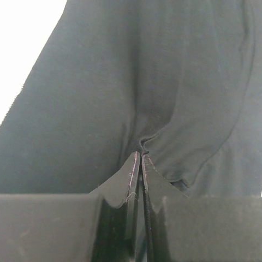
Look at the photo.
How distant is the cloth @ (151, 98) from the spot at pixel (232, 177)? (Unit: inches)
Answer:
4.4 in
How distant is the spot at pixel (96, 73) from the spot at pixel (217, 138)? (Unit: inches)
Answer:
4.9 in
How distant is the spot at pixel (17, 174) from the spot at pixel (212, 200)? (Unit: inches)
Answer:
6.2 in
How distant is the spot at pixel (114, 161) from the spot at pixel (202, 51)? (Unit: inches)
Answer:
5.1 in
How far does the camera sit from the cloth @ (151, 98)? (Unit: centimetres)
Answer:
18.2 cm
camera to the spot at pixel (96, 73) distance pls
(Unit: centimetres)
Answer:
17.5 cm
